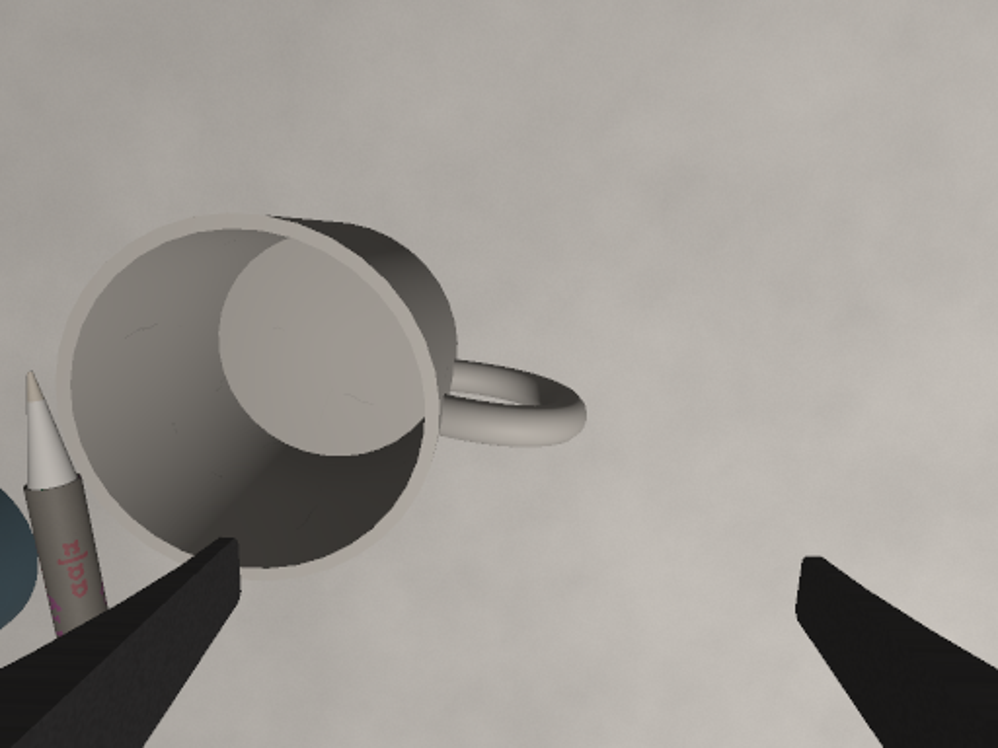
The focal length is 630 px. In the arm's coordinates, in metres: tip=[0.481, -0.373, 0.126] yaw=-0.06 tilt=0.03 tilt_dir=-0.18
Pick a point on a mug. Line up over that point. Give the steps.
Mug: at (277, 390)
Where the gripper would land: (505, 426)
Offset right in the picture: about -0.074 m
Offset up in the picture: about 0.012 m
Picture right, in the arm's axes = (cos(yaw), sin(yaw)) = (cos(-0.06), sin(-0.06)) = (0.998, -0.060)
Picture up, in the arm's axes = (-sin(yaw), cos(yaw)) = (0.060, 0.998)
Move = offset right * picture right + offset up * picture up = -0.074 * (0.998, -0.060) + 0.012 * (0.060, 0.998) = (-0.073, 0.016) m
Goal = tip + move = (0.481, -0.373) + (-0.073, 0.016) = (0.408, -0.357) m
Length of the move = sqrt((-0.073)^2 + 0.016^2) = 0.075 m
Already lined up (within 0.02 m)? 0.075 >= 0.02, so no
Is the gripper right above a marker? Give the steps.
Marker: at (61, 521)
Where the gripper would land: (505, 426)
Offset right in the picture: about -0.141 m
Offset up in the picture: about -0.031 m
Picture right, in the arm's axes = (cos(yaw), sin(yaw)) = (cos(-0.06), sin(-0.06)) = (0.998, -0.060)
Picture up, in the arm's axes = (-sin(yaw), cos(yaw)) = (0.060, 0.998)
Move = offset right * picture right + offset up * picture up = -0.141 * (0.998, -0.060) + (-0.031) * (0.060, 0.998) = (-0.143, -0.022) m
Goal = tip + move = (0.481, -0.373) + (-0.143, -0.022) = (0.338, -0.395) m
Length of the move = sqrt((-0.143)^2 + (-0.022)^2) = 0.145 m
Lined up (within 0.02 m)? 0.145 >= 0.02, so no
